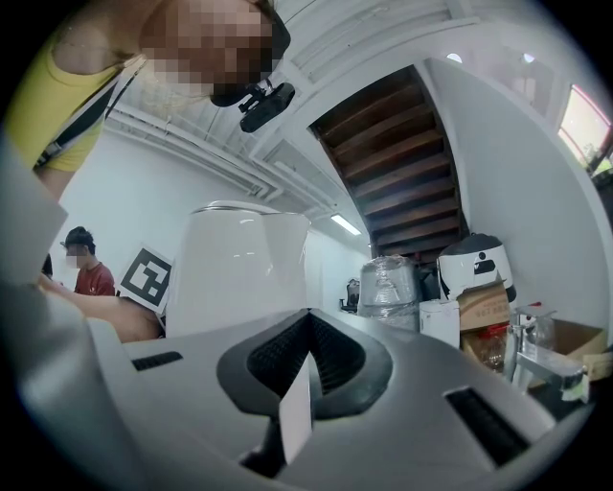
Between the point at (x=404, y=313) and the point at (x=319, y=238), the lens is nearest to the point at (x=404, y=313).
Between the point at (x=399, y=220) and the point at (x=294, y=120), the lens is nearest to the point at (x=294, y=120).
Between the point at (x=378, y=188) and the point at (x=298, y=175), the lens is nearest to the point at (x=378, y=188).
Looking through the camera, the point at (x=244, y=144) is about 6 feet away.
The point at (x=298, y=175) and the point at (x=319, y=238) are 6 feet apart.
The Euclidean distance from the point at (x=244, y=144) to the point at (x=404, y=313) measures 9 feet.
